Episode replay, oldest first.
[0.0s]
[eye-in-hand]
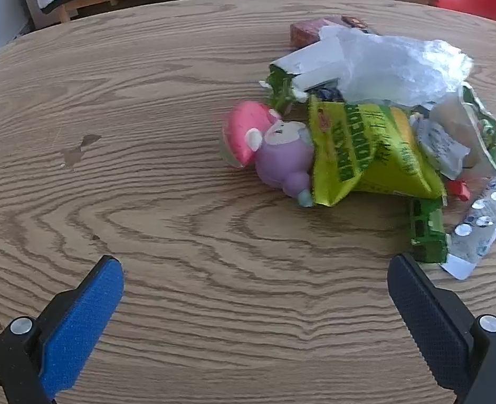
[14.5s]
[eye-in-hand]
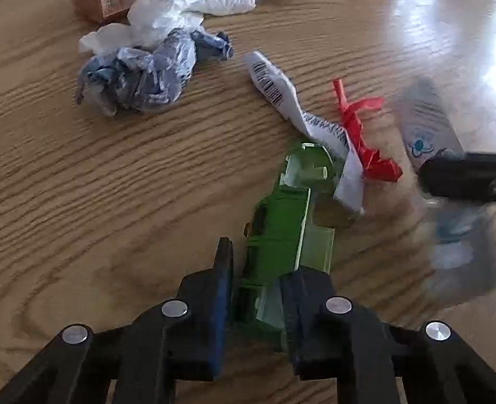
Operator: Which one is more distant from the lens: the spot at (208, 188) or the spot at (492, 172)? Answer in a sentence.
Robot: The spot at (208, 188), it's more distant.
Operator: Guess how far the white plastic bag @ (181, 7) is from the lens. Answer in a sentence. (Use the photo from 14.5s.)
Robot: That's 6.9 inches.
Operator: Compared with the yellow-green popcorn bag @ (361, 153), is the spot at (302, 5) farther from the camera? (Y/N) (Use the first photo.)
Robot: Y
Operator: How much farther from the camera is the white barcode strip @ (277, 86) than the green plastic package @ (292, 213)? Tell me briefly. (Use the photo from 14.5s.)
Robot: By about 2.0 inches.
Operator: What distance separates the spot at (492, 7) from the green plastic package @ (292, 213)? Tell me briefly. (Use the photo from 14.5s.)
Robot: Close to 20.0 inches.
